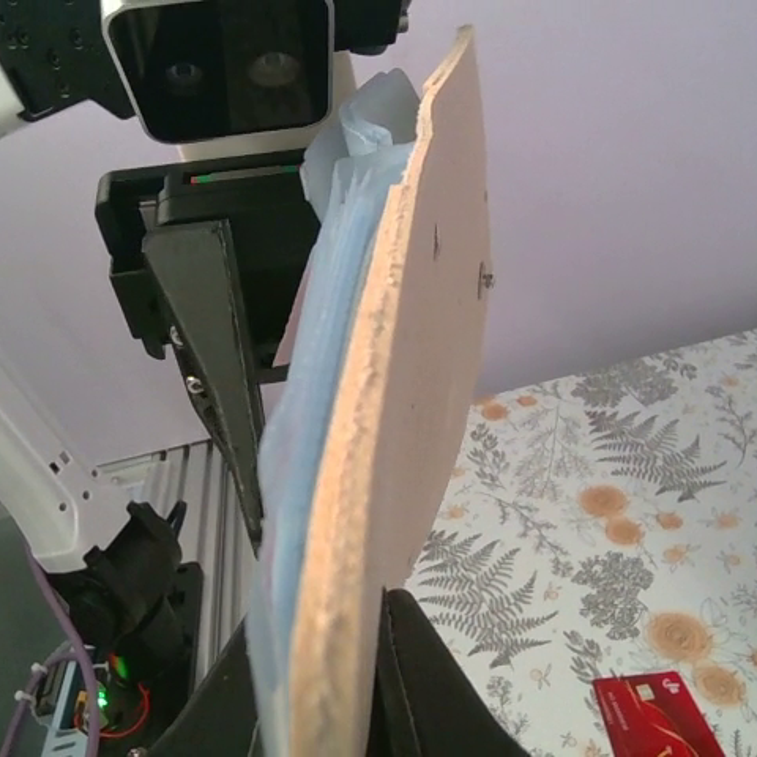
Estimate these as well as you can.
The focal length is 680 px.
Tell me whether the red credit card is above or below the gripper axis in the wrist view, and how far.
31.1 centimetres down.
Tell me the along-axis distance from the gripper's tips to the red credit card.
22.9 centimetres.
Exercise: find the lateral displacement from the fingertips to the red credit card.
20.3 centimetres right.
